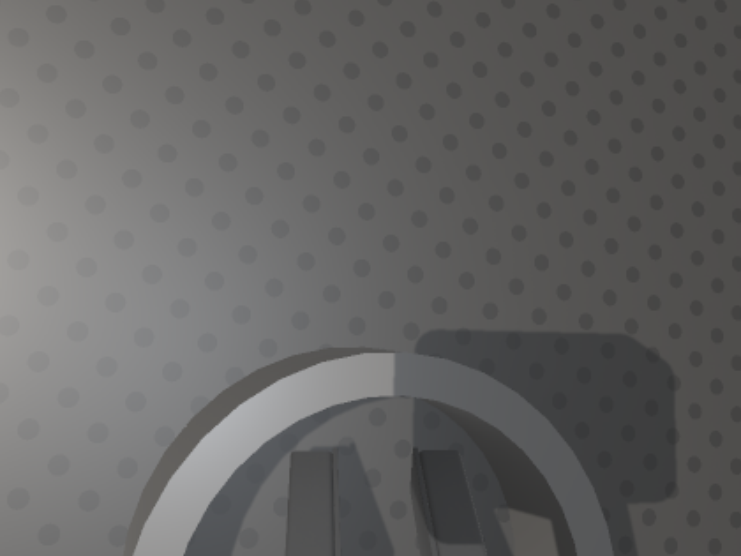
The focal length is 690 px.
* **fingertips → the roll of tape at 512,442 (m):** 0.026
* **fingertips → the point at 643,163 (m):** 0.102
